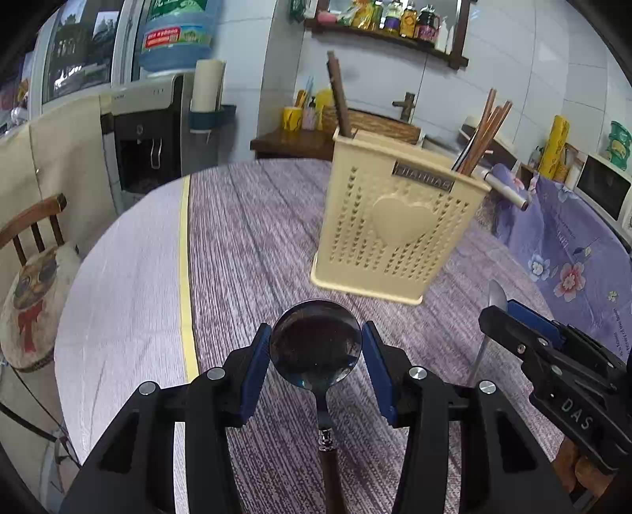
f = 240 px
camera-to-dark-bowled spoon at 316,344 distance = 10.5 cm
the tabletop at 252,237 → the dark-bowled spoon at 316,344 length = 22.5 cm
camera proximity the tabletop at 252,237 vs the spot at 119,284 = The spot at 119,284
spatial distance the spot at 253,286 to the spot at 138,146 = 76.8 cm
